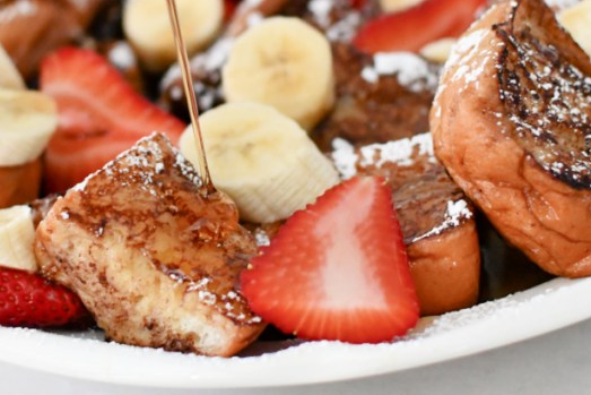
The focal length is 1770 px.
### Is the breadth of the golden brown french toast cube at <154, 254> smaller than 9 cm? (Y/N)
Y

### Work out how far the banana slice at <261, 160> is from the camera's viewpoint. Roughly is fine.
40 cm

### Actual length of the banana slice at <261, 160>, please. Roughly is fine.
3 cm

